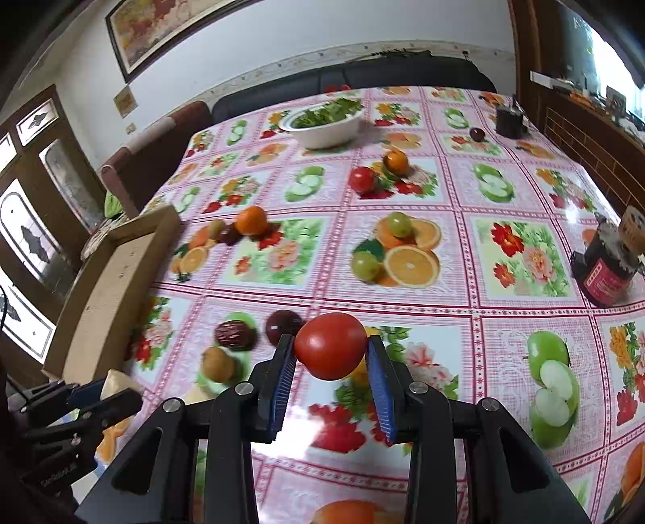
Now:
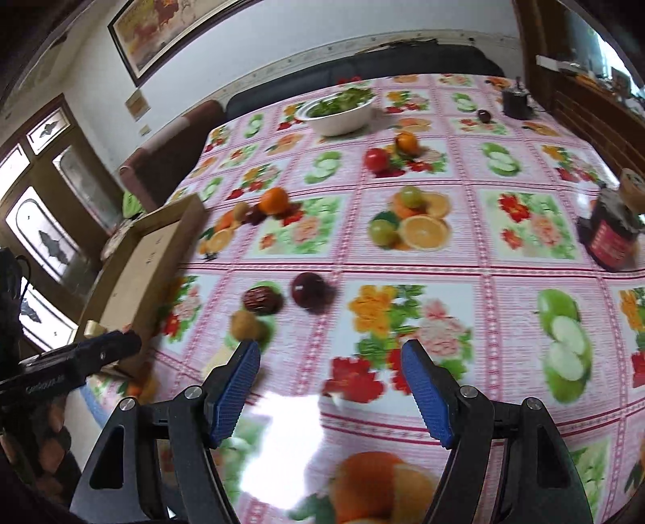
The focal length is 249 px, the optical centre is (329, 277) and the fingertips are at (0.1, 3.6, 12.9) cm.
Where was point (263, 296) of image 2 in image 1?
[236, 332]
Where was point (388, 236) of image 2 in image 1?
[372, 269]
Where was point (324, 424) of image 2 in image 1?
[301, 471]
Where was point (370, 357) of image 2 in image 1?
[349, 406]
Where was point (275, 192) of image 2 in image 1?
[252, 211]
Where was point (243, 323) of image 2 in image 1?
[215, 362]
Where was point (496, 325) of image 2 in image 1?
[484, 373]
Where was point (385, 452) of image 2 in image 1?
[365, 501]
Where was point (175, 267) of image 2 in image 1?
[147, 286]
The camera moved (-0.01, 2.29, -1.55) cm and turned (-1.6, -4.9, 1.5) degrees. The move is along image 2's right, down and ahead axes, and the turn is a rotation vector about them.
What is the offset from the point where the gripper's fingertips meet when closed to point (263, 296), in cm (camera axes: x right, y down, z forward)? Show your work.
Same point in image 1: (236, 332)
Lens distortion: too large to triangulate
Estimated depth ≈ 19.6 cm
Right of the camera ≈ -5.4 cm
Down from the camera ≈ 1.5 cm
Offset = (right, down, depth) - fingertips = (-5.4, 1.5, 19.6) - (0.1, 3.6, 12.9) = (-5.5, -2.1, 6.7) cm
Between the fingers? no
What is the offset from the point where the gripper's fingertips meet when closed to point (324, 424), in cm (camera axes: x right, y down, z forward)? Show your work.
Same point in image 1: (301, 471)
Lens distortion: too large to triangulate
Estimated depth ≈ 13.4 cm
Right of the camera ≈ -0.3 cm
Down from the camera ≈ 9.0 cm
Offset = (right, down, depth) - fingertips = (-0.3, 9.0, 13.4) - (0.1, 3.6, 12.9) = (-0.4, 5.4, 0.5) cm
Between the fingers? no
